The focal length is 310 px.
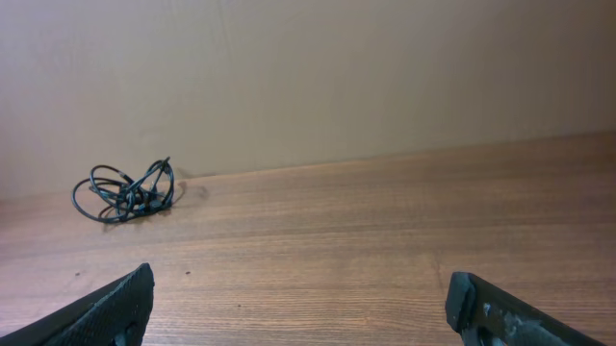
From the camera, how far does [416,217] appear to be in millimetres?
423

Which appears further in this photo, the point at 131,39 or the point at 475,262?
the point at 131,39

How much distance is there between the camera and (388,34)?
522 millimetres

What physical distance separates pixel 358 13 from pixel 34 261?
2.162 ft

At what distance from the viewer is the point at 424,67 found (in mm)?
539

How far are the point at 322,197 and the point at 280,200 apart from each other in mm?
73

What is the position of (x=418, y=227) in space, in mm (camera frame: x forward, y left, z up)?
(403, -146, -71)

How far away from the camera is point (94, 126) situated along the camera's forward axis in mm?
674

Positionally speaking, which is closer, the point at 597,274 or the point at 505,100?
the point at 597,274

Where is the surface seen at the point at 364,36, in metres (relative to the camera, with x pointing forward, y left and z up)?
(0.528, -0.101, 0.232)

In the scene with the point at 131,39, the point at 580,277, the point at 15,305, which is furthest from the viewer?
the point at 131,39

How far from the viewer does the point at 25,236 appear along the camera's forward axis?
579 millimetres

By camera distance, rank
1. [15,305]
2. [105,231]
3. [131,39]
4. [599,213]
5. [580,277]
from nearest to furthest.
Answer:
[580,277] < [599,213] < [15,305] < [105,231] < [131,39]

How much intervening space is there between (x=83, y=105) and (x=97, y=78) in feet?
0.25

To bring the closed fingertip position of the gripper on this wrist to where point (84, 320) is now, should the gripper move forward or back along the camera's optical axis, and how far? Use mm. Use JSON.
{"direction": "back", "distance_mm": 29}

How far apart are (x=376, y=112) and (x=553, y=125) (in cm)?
31.6

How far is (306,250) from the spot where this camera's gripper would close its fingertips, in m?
0.31

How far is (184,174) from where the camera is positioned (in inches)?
27.68

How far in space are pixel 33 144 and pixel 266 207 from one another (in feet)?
2.01

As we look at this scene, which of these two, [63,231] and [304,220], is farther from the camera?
[63,231]

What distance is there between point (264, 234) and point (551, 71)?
54.2 centimetres

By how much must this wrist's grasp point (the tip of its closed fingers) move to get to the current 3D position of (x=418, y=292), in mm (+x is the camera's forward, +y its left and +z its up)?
(217, -114, -86)

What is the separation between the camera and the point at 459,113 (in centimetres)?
56.8

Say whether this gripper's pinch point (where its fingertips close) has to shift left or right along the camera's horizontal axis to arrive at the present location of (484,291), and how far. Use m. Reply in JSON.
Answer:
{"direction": "right", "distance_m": 0.047}

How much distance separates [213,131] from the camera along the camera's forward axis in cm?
64.6

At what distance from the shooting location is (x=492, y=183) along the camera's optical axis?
0.47 meters

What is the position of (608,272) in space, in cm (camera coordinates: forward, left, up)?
(29.4, -28.8, -9.5)
